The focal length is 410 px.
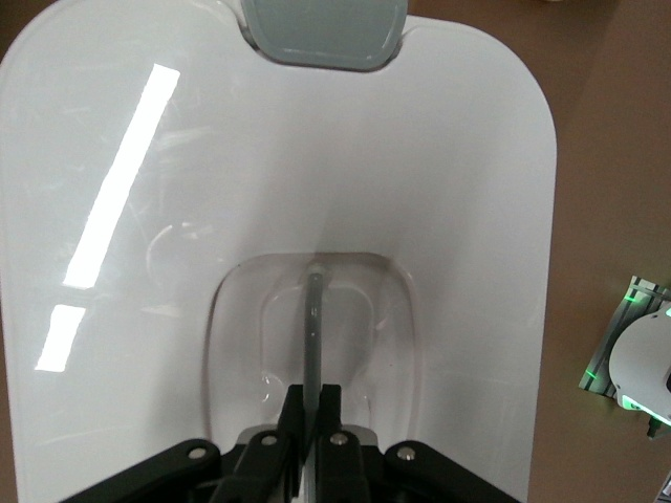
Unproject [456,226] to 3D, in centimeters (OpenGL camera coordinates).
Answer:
(5.1, 1.3, -17.6)

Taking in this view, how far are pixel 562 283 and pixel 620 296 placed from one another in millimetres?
111

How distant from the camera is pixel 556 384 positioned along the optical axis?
0.64 metres

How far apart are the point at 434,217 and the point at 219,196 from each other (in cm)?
9.0

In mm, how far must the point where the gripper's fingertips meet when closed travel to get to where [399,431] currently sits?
49

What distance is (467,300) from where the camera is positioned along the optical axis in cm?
18.1

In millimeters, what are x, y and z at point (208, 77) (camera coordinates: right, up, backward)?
(-48, 65, -147)

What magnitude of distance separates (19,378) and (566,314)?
65.7 centimetres

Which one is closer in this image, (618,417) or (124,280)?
(124,280)

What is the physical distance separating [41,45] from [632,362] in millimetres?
735

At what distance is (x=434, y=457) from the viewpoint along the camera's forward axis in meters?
0.11

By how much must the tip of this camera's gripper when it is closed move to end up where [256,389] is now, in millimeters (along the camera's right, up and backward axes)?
(-26, 4, -14)

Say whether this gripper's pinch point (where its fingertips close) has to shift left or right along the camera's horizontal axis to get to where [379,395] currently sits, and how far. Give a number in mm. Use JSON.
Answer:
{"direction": "right", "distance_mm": 29}

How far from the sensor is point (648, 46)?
0.53 metres

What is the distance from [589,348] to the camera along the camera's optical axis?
636 mm

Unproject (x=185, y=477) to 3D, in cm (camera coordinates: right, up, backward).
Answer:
(-3.9, -5.6, -10.2)

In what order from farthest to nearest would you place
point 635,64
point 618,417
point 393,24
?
point 618,417, point 635,64, point 393,24

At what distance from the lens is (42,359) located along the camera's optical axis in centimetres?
15.2

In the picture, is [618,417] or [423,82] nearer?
[423,82]

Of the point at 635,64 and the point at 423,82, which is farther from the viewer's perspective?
the point at 635,64

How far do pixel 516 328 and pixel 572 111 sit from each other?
47.8cm

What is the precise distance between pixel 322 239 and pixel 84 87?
101 millimetres

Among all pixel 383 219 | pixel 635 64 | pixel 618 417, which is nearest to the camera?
pixel 383 219

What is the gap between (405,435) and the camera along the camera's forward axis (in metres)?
0.19

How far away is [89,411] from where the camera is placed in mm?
160

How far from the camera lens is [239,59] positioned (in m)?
0.15

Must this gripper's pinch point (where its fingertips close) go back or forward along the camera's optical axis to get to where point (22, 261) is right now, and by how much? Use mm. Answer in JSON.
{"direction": "back", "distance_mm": 21}
